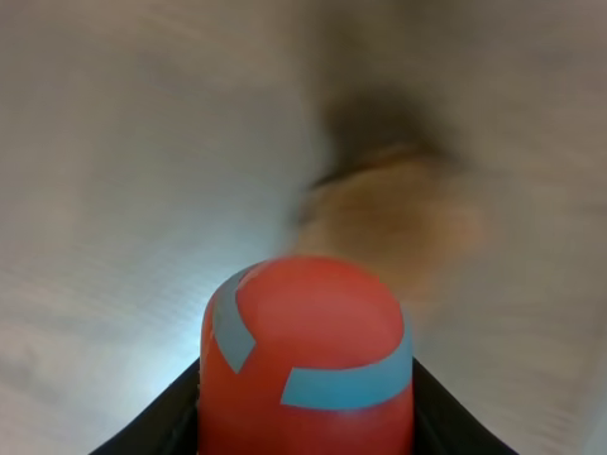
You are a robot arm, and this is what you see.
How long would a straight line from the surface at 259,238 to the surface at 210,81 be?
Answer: 0.101 m
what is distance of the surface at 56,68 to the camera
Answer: 0.249 m
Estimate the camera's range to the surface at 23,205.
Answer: 0.260 m
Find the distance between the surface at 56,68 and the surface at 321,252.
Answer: 0.199 m
